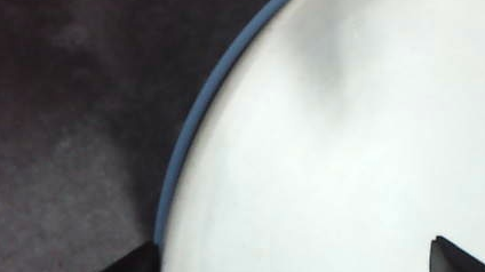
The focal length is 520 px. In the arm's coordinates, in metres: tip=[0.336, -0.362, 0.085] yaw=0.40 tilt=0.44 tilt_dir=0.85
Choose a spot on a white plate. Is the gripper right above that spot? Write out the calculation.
White plate: pixel (444, 88)
Where the gripper would land: (248, 204)
Error right in the image ≈ 0.077 m
Error up in the image ≈ 0.033 m
Image right, in the arm's axes = (cos(yaw), sin(yaw)) = (cos(0.40), sin(0.40)) = (0.921, 0.389)
Image up, in the arm's axes = (-sin(yaw), cos(yaw)) = (-0.389, 0.921)
Move = error right × image right + error up × image up = 0.077 × (0.921, 0.389) + 0.033 × (-0.389, 0.921) = (0.058, 0.060) m
Goal = tip + move = (0.336, -0.362) + (0.058, 0.060) = (0.394, -0.302) m
Length of the move = √(0.058² + 0.060²) = 0.083 m
Lined up (within 0.02 m)? 0.083 ≥ 0.02, so no
